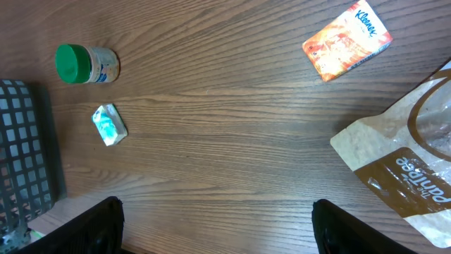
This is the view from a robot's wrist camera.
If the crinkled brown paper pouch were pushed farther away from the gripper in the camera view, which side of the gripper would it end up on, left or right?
Right
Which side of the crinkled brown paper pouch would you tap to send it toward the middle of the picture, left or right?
Right
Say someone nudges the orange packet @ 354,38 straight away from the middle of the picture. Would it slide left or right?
Right
